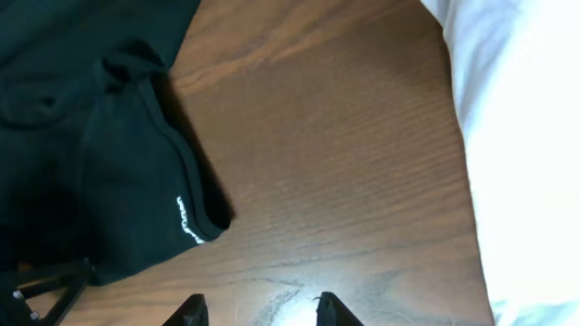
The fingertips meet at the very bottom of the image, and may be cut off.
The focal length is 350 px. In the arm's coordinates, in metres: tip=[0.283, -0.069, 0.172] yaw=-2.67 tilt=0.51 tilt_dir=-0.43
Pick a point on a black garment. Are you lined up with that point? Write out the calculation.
Black garment: at (61, 171)
Going straight down, the gripper lands at: (340, 230)
Error right in the picture ≈ -0.272 m
Error up in the picture ≈ 0.044 m
Picture right, in the arm's axes = (cos(yaw), sin(yaw)) = (cos(-2.67), sin(-2.67)) = (-0.891, -0.454)
Picture up, in the arm's axes = (-sin(yaw), cos(yaw)) = (0.454, -0.891)
Move = error right × picture right + error up × picture up = -0.272 × (-0.891, -0.454) + 0.044 × (0.454, -0.891) = (0.262, 0.084) m
Goal = tip + move = (0.283, -0.069) + (0.262, 0.084) = (0.545, 0.015) m
Length of the move = √(0.262² + 0.084²) = 0.275 m
Lined up (within 0.02 m)? 0.275 ≥ 0.02, so no
